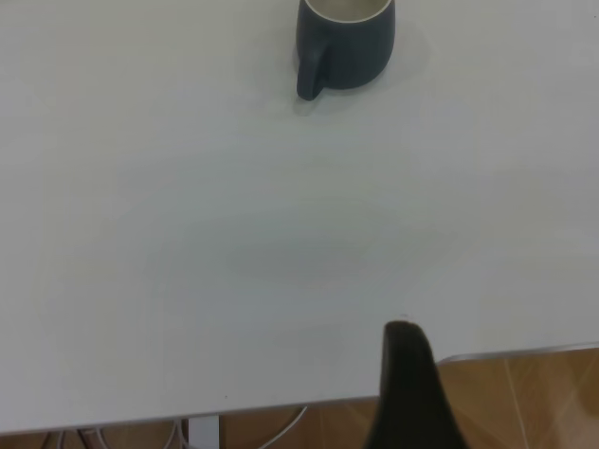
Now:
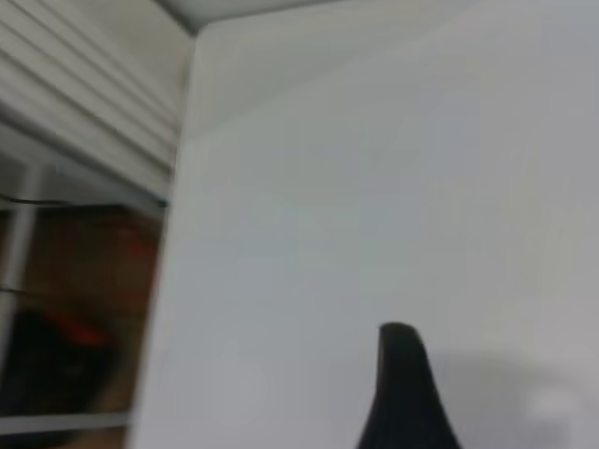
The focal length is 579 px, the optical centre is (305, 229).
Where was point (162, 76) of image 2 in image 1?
out of view
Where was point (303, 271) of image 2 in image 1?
[125, 121]
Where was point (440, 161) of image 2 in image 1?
[270, 15]
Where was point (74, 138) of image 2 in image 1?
out of view
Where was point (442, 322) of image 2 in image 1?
[283, 154]
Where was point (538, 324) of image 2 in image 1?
[377, 145]
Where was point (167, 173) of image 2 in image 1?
out of view
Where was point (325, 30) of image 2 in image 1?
out of view
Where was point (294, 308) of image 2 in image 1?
[114, 158]
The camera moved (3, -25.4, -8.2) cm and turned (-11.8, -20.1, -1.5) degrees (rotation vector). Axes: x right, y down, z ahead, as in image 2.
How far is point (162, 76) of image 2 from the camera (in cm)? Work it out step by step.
In image 1: out of view, so can't triangulate
Depth by eye ≈ 75.5 cm
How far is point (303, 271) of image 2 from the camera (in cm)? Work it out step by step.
In image 1: (125, 121)
Lens distortion: small
Without the rotation = (125, 121) rotated by (11.8, 20.1, 1.5) degrees = (334, -4)
Shift in y = -4 − 271 = -275 px
Pixels from centre = -4 − 229 = -233 px
Depth = (focal length × move down − pixels from centre × move ahead) / shift = (579 × (-25.4) − (-233) × (-8.2)) / (-275) = (-14706.6 − 1910.6) / (-275) = -16617.2 / (-275) = 60.4 cm
